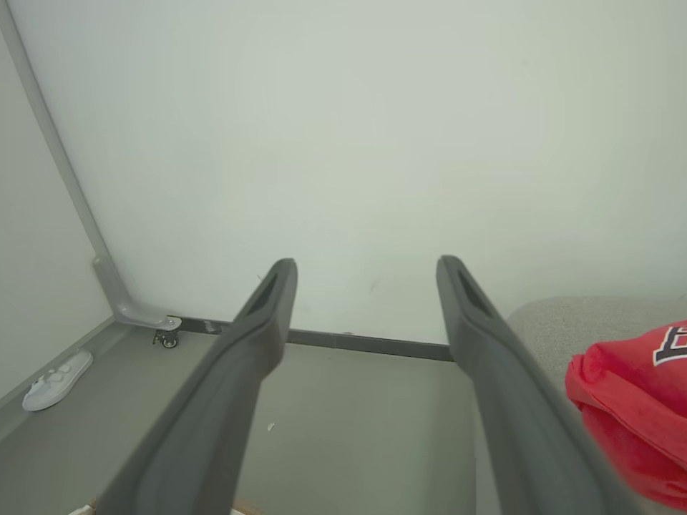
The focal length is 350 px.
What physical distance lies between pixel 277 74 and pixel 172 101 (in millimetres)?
232

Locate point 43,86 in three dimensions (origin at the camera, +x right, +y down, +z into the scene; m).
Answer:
(-0.650, -0.372, 0.747)

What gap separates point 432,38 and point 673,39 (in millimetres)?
305

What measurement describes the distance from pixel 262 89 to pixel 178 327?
71.6 centimetres

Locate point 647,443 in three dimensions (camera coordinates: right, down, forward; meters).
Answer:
(0.185, 0.113, 0.207)

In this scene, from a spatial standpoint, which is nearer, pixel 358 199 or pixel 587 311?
pixel 587 311

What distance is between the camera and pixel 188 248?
85.8 cm

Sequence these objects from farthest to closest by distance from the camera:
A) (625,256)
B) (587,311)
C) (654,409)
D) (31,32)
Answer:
(31,32)
(625,256)
(587,311)
(654,409)

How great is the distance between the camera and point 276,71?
595mm

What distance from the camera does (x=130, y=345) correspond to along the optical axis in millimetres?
989

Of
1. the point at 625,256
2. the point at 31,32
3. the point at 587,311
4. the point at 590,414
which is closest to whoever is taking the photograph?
the point at 590,414

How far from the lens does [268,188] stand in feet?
2.344

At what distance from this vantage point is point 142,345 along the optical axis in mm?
978

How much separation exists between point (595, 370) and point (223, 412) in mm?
288

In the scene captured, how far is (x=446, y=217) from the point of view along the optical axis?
2.100 feet

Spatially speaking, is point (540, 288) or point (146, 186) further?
point (146, 186)

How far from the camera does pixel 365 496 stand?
582 millimetres

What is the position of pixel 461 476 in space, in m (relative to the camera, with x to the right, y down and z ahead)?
(0.199, 0.369, 0.592)

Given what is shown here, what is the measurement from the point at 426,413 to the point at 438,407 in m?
0.030

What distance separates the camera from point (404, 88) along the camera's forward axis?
1.806 ft

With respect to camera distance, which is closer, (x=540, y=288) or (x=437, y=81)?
(x=437, y=81)

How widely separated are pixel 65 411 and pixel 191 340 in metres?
0.309

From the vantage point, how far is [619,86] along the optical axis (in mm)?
467
